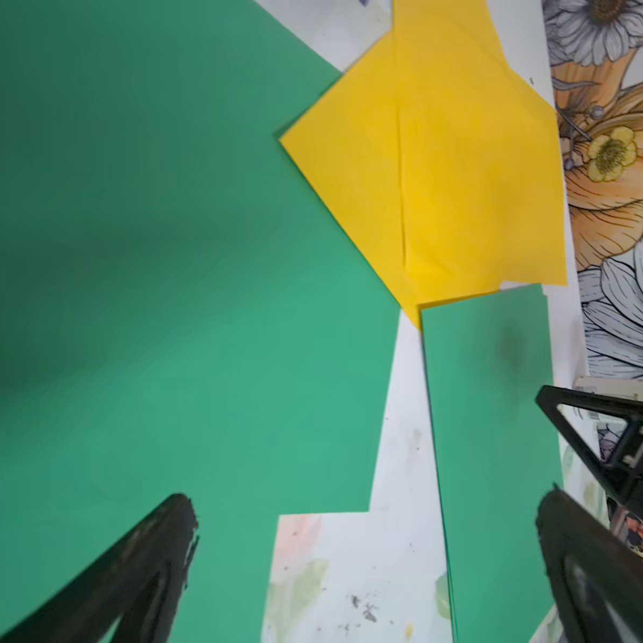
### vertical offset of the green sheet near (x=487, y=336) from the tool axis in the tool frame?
down: 7.2 centimeters

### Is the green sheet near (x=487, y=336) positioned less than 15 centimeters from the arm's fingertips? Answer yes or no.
no

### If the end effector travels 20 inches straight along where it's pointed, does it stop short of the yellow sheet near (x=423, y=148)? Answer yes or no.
no

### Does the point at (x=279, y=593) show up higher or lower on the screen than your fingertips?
lower

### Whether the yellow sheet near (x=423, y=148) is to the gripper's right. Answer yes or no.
yes

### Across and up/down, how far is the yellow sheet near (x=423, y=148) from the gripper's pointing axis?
right: 3.9 centimeters / up: 6.8 centimeters

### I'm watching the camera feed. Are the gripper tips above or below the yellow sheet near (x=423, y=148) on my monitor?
below

